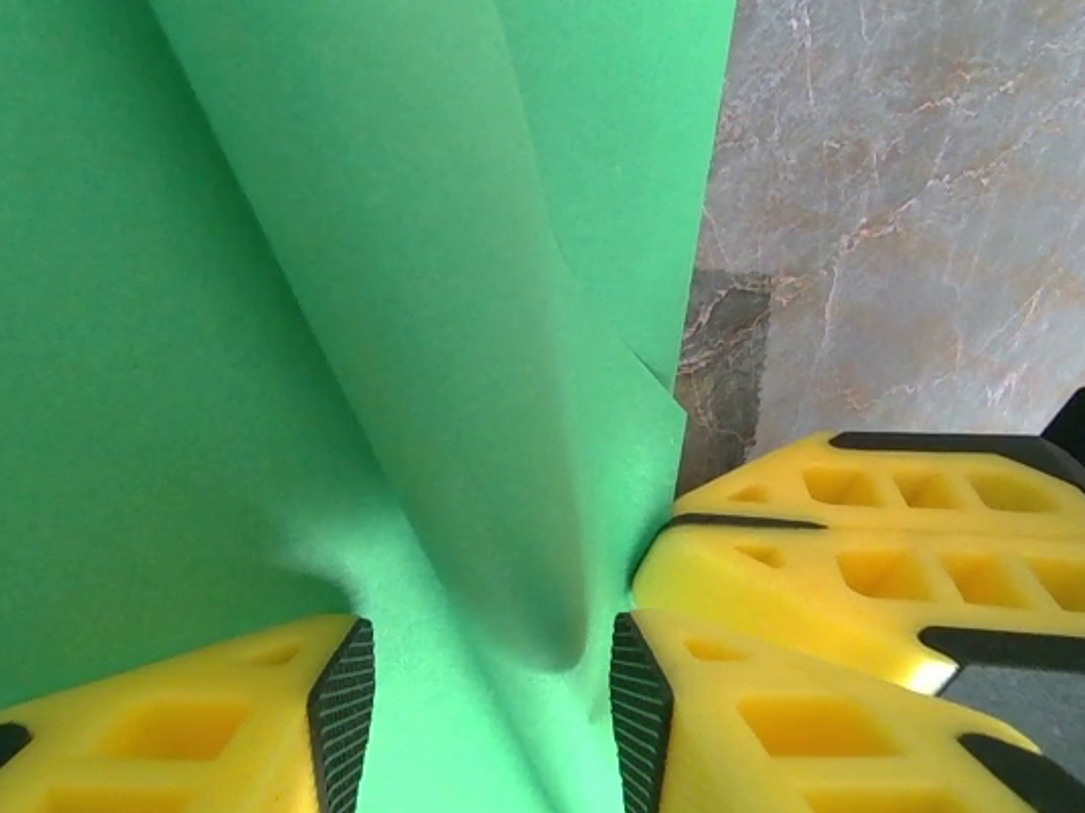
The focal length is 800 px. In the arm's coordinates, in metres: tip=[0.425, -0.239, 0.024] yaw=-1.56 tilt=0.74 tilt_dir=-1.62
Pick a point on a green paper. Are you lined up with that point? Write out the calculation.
Green paper: at (110, 469)
Going straight down, the gripper lands at: (464, 624)
Gap right in the picture ≈ -0.032 m
Gap up in the picture ≈ 0.036 m
Picture right, in the arm's axes = (cos(yaw), sin(yaw)) = (cos(-1.56), sin(-1.56)) = (0.011, -1.000)
Picture up, in the arm's axes = (-sin(yaw), cos(yaw)) = (1.000, 0.011)
Move = gap right × picture right + gap up × picture up = -0.032 × (0.011, -1.000) + 0.036 × (1.000, 0.011) = (0.036, 0.032) m
Goal = tip + move = (0.425, -0.239) + (0.036, 0.032) = (0.461, -0.207) m
Distance to move = √(0.036² + 0.032²) = 0.048 m
Lined up (within 0.02 m)? 0.048 ≥ 0.02, so no
